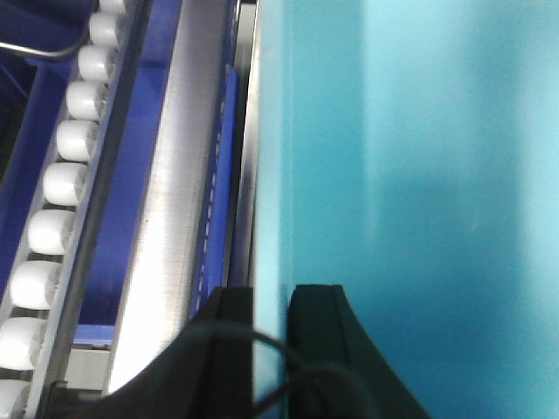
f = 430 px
The spot at pixel 370,398 has a depth from the camera of 3 inches.
A straight line from the spot at pixel 162,315 to the spot at pixel 551,17 would be 9 inches long.
Out of the spot at pixel 436,257 and the spot at pixel 162,315, the one further from the camera is the spot at pixel 162,315.
The spot at pixel 551,17 appears at a camera distance of 8 inches.
The distance from the camera to the spot at pixel 423,269 is 8 inches.
